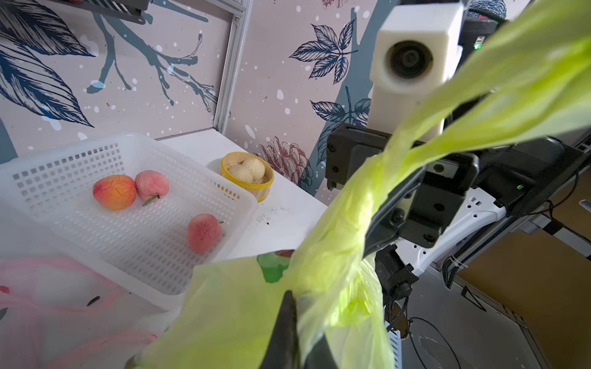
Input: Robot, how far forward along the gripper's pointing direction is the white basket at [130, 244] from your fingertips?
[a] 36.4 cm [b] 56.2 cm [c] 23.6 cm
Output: [c]
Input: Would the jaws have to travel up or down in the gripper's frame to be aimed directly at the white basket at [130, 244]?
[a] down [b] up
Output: [a]
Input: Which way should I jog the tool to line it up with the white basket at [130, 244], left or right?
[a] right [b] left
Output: [b]
